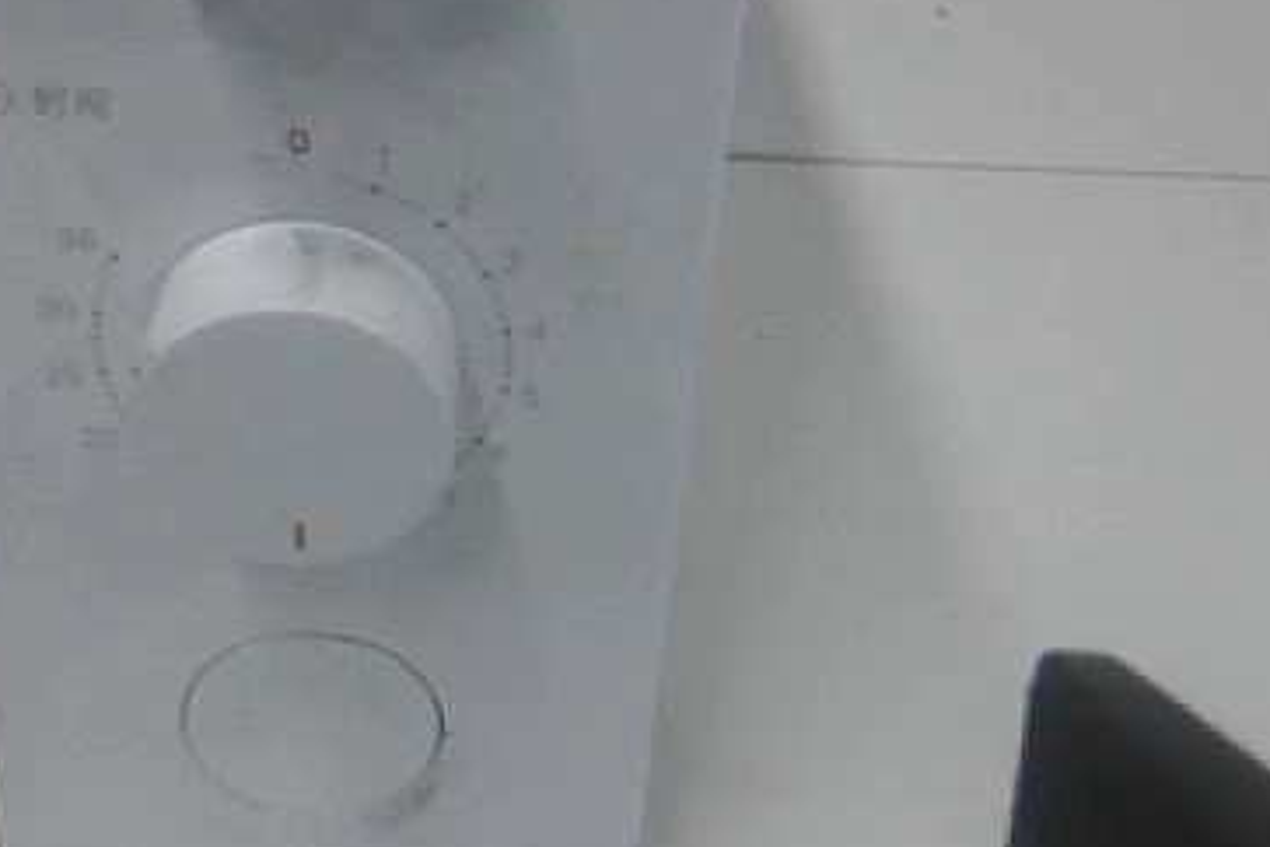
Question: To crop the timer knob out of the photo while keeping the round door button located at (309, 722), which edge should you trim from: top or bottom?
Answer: top

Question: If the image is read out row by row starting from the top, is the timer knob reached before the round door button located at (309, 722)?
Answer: yes

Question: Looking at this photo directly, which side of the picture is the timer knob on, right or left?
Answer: left

